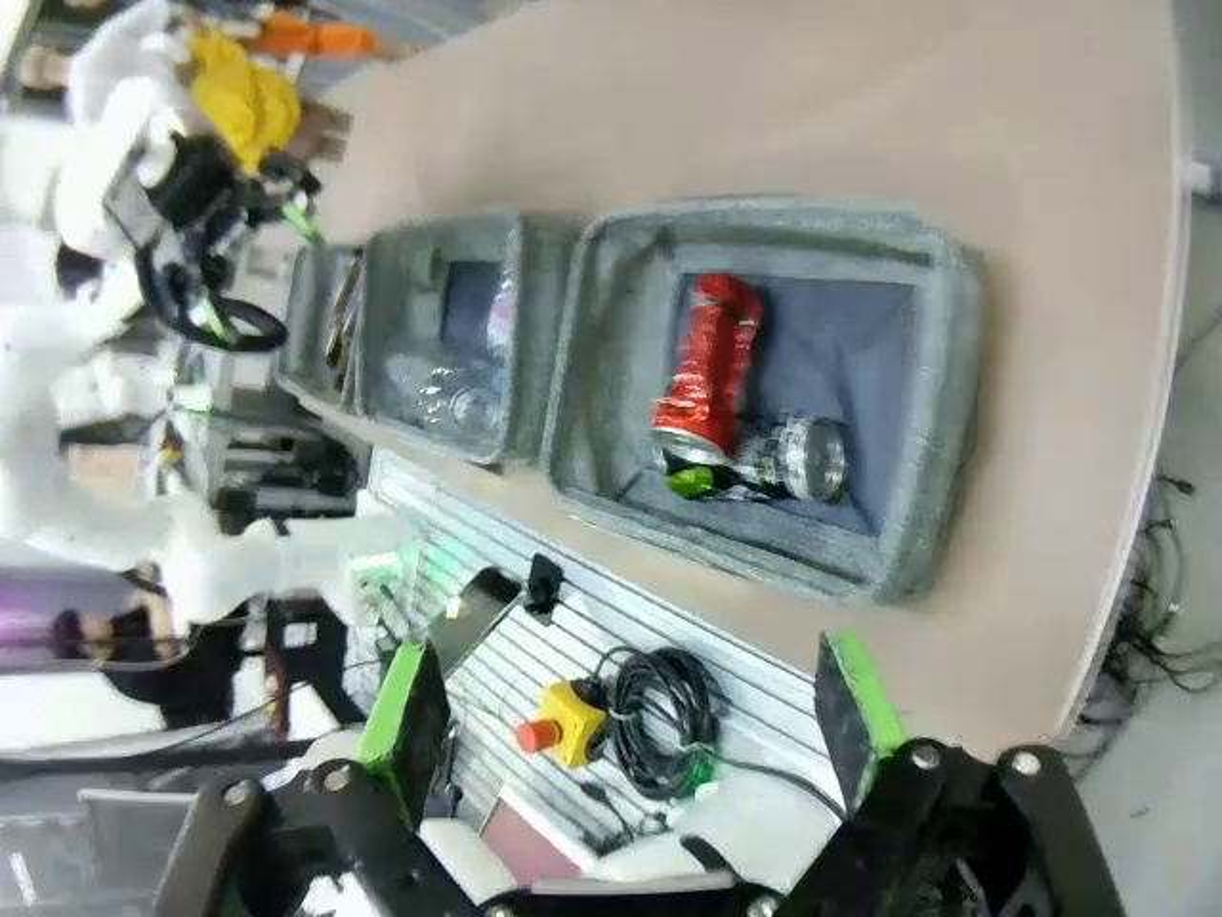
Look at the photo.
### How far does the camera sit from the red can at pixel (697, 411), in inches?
Roughly 17.5 inches.

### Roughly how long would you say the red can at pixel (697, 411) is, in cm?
Roughly 13.2 centimetres at its longest.

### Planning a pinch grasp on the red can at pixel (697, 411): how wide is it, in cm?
About 4.8 centimetres.

